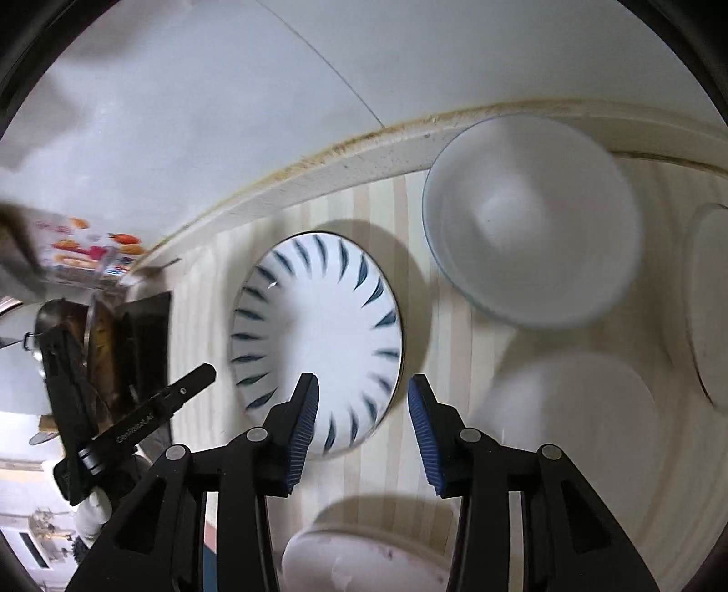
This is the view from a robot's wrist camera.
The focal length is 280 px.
Next: the point at [532, 237] or the point at [380, 415], which is closer to the camera?
Going with the point at [532, 237].
Next: the point at [136, 230] or the point at [395, 86], which is closer to the camera?
Going with the point at [395, 86].
Next: the point at [139, 395] or the point at [412, 480], which is closer to the camera?
Going with the point at [412, 480].
Does the point at [264, 211] fall at a range of less than 60 centimeters from the camera?
Yep.
Distance, the point at [139, 395] to the point at [532, 237] in centimetres?
I get 59.8 centimeters.
